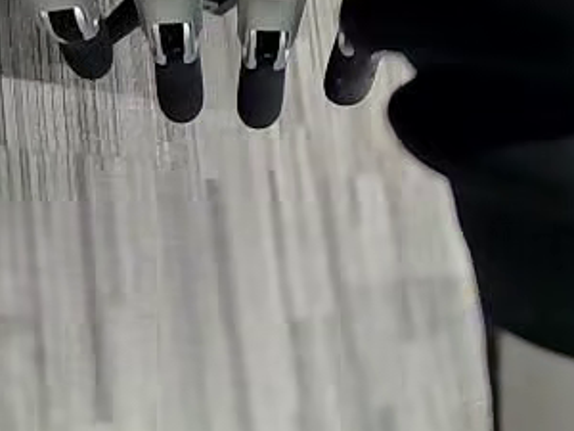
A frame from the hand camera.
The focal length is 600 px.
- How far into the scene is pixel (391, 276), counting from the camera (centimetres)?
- 120 centimetres
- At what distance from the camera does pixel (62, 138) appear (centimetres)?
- 73 centimetres
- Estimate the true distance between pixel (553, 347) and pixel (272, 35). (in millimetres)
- 109 millimetres
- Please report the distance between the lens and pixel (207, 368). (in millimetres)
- 859 millimetres
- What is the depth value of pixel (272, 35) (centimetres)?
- 16 centimetres
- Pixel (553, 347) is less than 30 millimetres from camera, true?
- no
